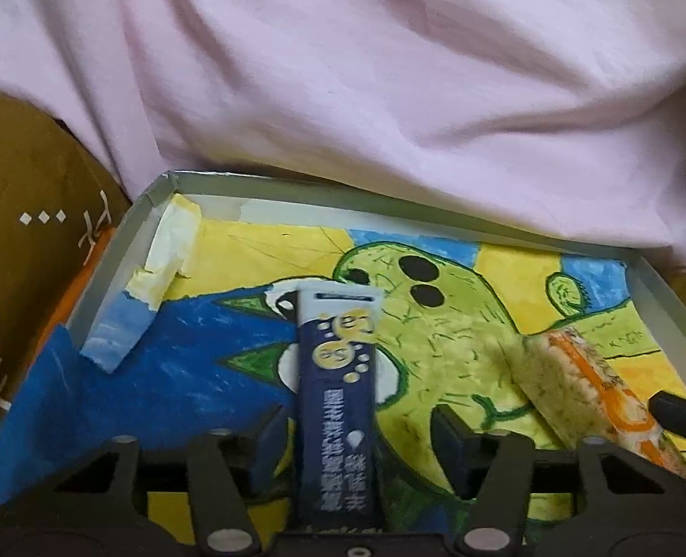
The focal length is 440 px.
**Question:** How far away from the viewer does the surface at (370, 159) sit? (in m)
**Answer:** roughly 0.233 meters

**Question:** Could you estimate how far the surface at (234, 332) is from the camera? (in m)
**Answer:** roughly 0.197 meters

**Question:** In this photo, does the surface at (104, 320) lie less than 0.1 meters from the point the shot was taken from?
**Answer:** no

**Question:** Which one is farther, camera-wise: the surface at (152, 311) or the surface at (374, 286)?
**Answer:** the surface at (374, 286)

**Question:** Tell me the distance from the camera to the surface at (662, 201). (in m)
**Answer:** roughly 0.279 meters

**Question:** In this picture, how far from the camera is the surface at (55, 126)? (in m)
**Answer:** roughly 0.164 meters

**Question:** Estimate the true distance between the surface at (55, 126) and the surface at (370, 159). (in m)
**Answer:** roughly 0.164 meters

